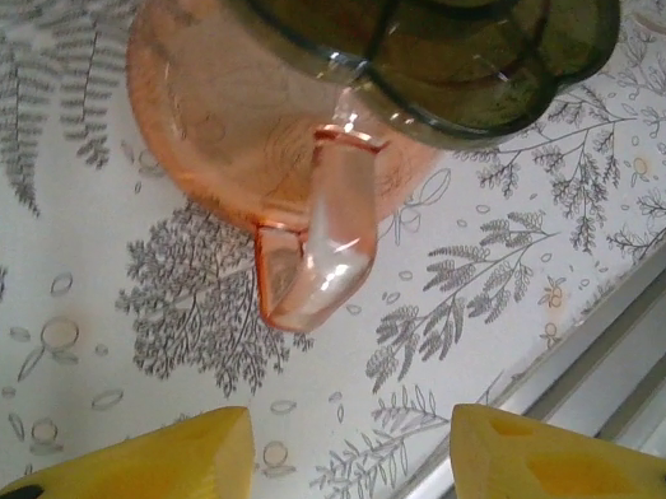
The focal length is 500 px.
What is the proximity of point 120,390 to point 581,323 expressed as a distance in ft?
0.60

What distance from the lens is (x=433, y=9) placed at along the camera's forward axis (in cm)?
8.9

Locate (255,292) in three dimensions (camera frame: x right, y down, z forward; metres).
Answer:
(-0.025, 0.014, 0.162)

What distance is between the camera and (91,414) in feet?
0.45

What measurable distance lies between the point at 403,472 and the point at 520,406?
0.185ft

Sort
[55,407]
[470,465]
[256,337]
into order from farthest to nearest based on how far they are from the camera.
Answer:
[256,337]
[55,407]
[470,465]

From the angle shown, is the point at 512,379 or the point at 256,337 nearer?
the point at 256,337

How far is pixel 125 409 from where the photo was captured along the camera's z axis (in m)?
0.14

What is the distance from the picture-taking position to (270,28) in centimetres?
7.8

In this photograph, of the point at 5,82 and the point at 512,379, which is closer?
the point at 5,82

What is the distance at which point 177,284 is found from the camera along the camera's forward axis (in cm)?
15.3

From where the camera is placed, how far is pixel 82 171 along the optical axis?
14.9cm

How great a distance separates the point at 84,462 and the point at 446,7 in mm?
96

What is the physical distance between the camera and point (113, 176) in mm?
152

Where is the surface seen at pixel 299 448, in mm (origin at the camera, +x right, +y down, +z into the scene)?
(-10, 63, 157)

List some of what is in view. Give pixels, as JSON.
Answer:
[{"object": "orange cup", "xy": [212, 119]}]

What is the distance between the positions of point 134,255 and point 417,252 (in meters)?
0.10

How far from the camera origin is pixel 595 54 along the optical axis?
0.10m
